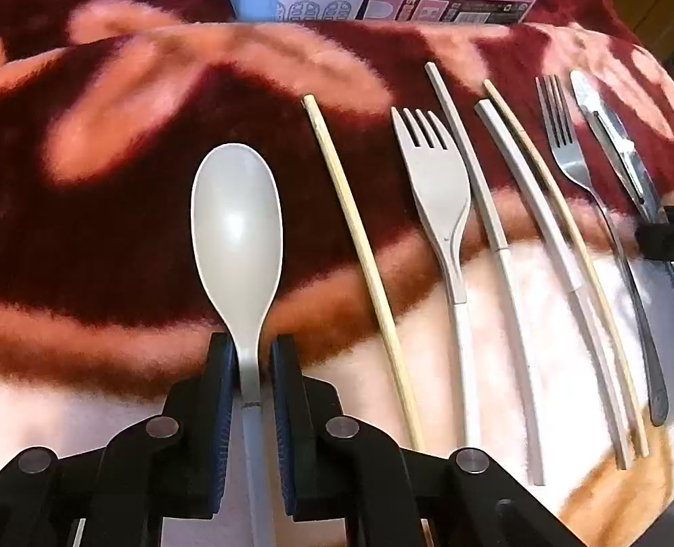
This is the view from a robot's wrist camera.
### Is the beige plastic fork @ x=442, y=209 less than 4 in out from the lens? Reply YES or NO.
NO.

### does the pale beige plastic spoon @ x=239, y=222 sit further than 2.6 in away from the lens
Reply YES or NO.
YES.

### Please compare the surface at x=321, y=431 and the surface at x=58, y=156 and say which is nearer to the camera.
surface at x=321, y=431

